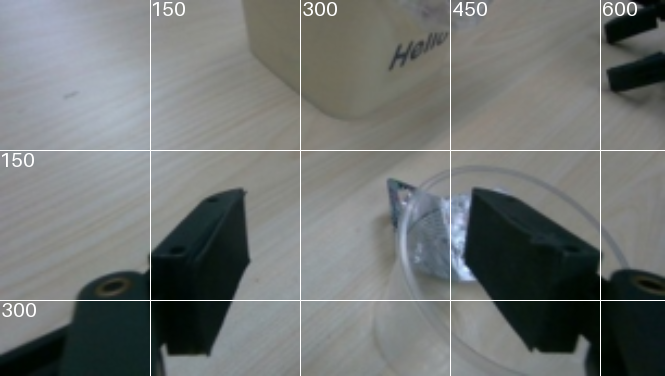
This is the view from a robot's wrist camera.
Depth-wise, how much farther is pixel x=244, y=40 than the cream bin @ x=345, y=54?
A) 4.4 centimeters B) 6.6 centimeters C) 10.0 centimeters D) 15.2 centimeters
C
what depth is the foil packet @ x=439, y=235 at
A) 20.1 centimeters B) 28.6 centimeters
A
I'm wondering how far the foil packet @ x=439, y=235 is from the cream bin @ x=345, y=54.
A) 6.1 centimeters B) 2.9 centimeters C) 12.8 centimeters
C
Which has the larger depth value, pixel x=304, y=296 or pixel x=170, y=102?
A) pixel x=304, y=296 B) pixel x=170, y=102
B
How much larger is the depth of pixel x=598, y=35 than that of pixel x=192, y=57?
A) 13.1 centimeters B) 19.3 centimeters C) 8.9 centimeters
C
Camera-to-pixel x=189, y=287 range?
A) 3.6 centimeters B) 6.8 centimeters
B
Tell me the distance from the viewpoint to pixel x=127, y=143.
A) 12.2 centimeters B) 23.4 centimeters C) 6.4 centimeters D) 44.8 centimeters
B
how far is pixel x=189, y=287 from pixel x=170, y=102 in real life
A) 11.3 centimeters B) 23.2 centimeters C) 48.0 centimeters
B
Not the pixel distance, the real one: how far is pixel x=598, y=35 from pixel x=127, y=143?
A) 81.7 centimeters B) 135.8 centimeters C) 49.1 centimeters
C
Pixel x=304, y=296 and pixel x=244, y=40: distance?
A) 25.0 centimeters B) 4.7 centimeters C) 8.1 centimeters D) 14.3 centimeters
A
